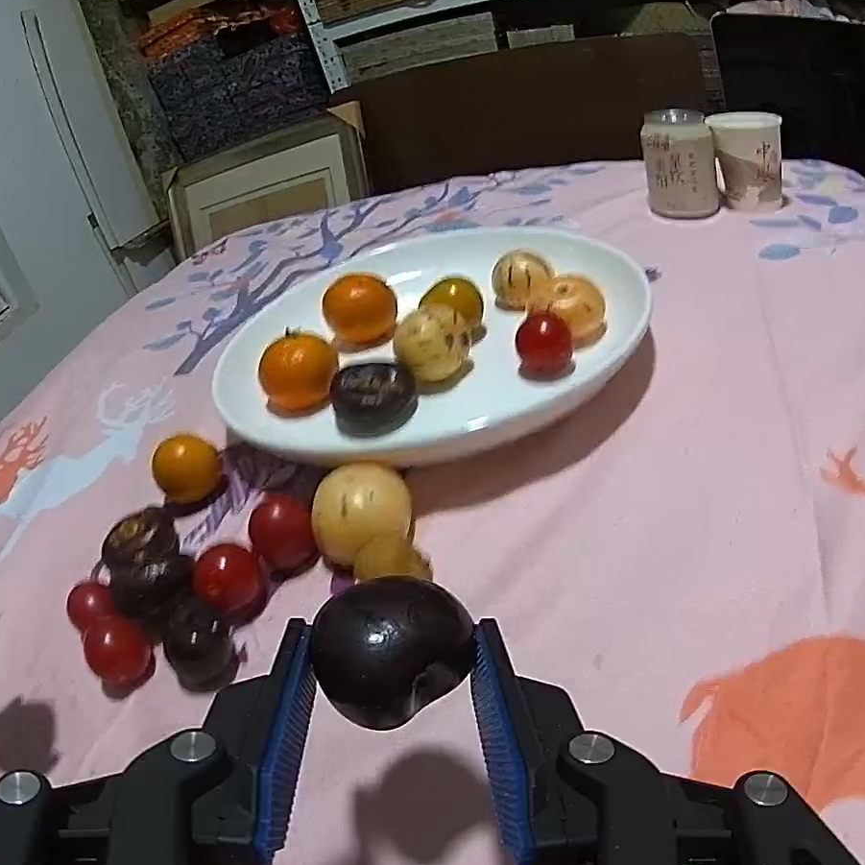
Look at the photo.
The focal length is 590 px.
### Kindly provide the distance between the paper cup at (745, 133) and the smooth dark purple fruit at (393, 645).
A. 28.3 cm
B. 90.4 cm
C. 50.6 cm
C

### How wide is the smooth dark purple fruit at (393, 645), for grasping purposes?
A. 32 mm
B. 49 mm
A

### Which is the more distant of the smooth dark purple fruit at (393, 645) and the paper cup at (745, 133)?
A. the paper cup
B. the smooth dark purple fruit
A

